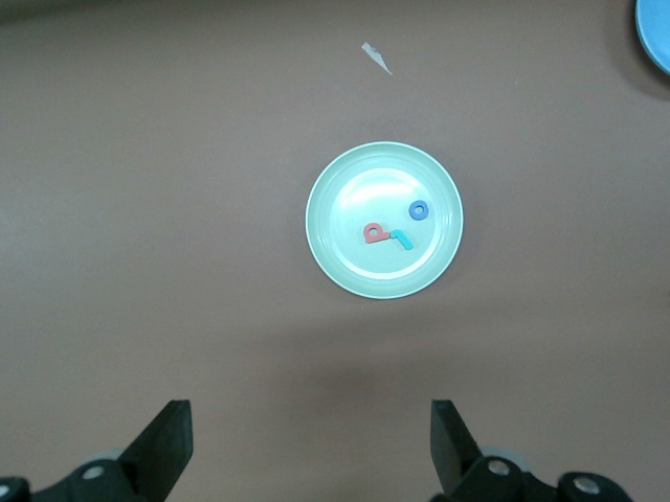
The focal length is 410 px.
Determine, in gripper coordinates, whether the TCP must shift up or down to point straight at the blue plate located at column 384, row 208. up
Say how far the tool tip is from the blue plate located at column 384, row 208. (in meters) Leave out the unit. 0.393
